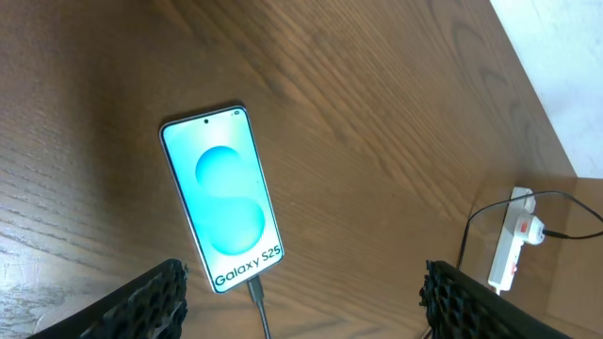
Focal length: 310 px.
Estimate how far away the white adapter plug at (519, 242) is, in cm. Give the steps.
True size ≈ 18.9 cm
Opposite edges: (507, 290), (532, 197)
Size in pixels = √((532 - 507)² + (290 - 197)²) = 96 px
Distance = focal length × true size / size in pixels = 310 × 18.9 / 96 = 61.0 cm
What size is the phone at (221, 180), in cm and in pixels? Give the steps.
True size ≈ 14.4 cm
Opposite edges: (200, 114), (253, 275)
Size in pixels = √((253 - 200)² + (275 - 114)²) = 169 px
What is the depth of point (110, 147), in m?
0.203
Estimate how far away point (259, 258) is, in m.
0.271
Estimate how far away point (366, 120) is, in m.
0.345
